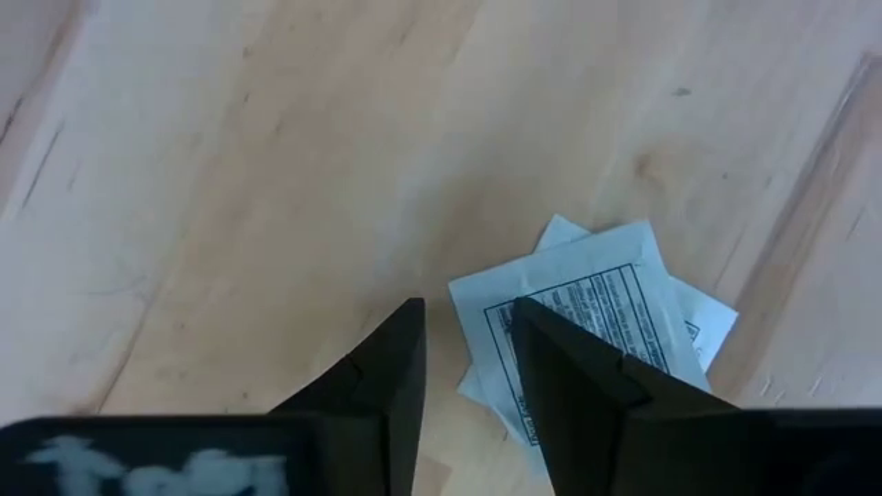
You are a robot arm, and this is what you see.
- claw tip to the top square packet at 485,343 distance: 0.5 cm
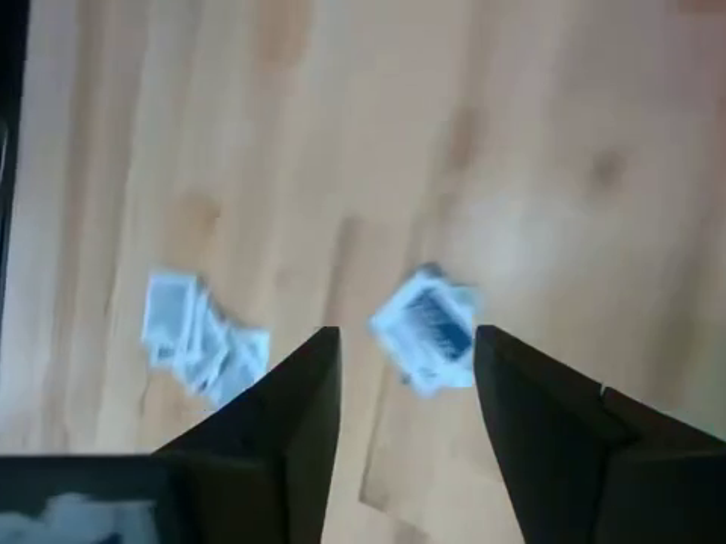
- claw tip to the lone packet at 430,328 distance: 14.2 cm
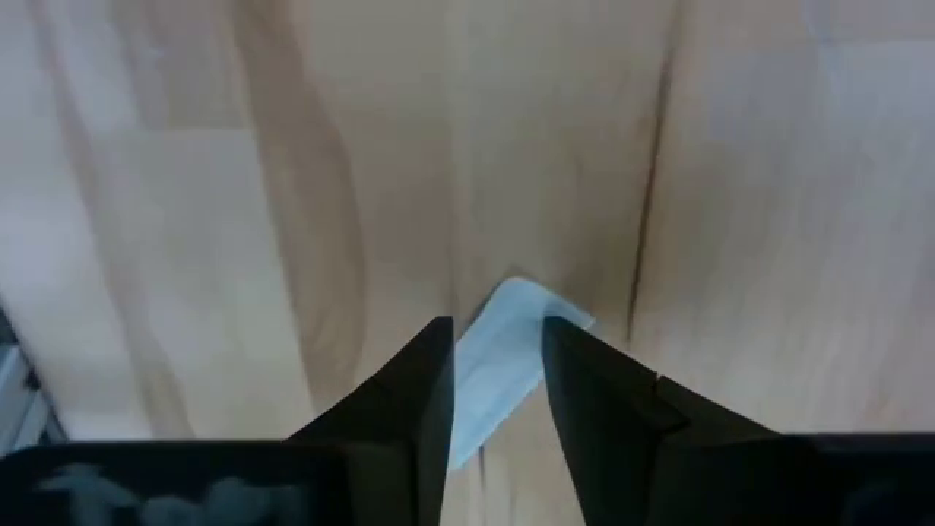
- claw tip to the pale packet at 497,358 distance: 0.6 cm
